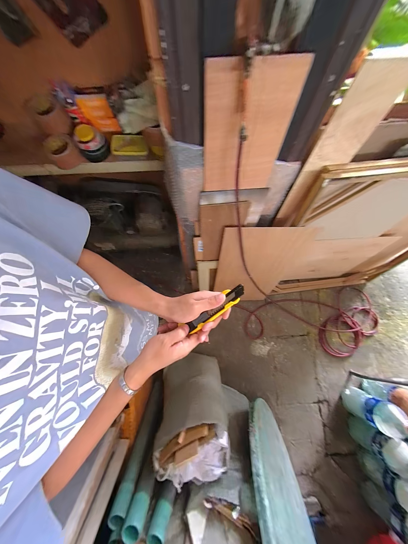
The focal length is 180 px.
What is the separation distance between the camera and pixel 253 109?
1.356ft

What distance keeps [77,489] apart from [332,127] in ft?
4.426

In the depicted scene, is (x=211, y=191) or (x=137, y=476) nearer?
(x=211, y=191)

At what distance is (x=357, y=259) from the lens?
1217 millimetres

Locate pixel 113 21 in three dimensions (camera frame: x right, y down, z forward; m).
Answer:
(-0.244, -0.678, 0.476)

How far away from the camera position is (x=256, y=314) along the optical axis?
4.589 ft

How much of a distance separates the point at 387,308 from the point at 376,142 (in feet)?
4.739

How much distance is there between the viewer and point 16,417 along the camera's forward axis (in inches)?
7.16

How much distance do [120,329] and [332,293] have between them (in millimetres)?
1633

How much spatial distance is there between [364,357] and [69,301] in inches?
75.34

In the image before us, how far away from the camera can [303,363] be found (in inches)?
52.71

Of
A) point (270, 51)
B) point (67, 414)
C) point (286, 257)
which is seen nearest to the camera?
point (67, 414)

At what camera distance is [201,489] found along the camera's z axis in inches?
27.17

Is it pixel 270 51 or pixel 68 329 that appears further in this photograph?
pixel 270 51

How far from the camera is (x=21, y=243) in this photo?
0.689 feet

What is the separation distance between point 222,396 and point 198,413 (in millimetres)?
315

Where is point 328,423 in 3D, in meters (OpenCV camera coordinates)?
(0.895, 1.090, 1.269)

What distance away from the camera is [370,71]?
1.269 ft

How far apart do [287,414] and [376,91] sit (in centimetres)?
172.2

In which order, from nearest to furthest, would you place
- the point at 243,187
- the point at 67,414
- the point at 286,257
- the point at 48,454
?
1. the point at 48,454
2. the point at 67,414
3. the point at 243,187
4. the point at 286,257

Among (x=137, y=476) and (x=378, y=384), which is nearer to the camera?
(x=137, y=476)

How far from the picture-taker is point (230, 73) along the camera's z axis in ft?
1.172

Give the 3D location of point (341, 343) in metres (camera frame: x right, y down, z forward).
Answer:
(1.060, 0.550, 1.361)
